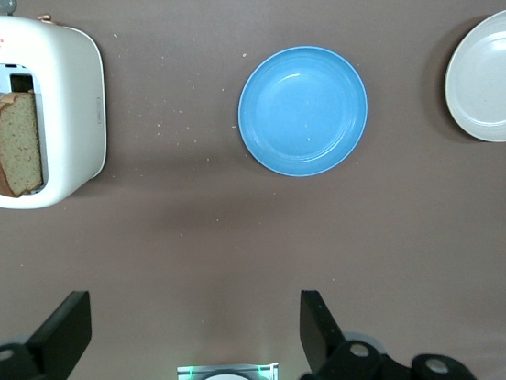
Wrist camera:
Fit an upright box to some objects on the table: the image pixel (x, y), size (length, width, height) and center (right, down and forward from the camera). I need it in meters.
blue plate: [302, 111]; [0.193, 0.193, 0.018]; [0.076, -0.120, 0.559] m

